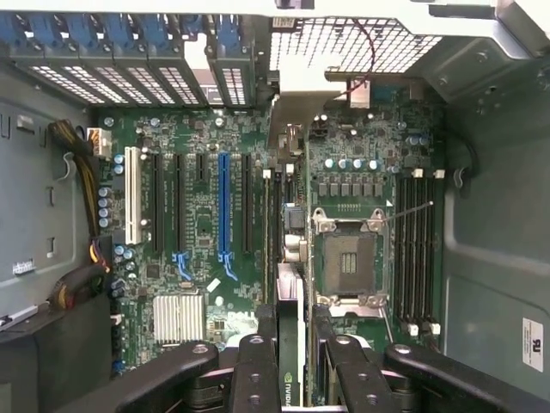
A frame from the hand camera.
Am I right that the point at [438, 315] is closer to the camera than the point at [87, 140], or not? Answer yes or no.
No.
Estimate depth: the point at [351, 257]. (in m)
0.317
What's the depth of the point at [380, 147] in this frame (m)?
0.316
The point at [381, 359] vs the point at [163, 104], which is nearer the lens?
point at [381, 359]
Distance of the point at [454, 265] from camera < 0.2m? Answer yes or no.
No.
The point at [87, 140] to the point at [438, 315], how far (m)?
0.348
Estimate how far the point at [380, 147] lies from the point at [454, 265] in the physical scene. (in m)
0.127
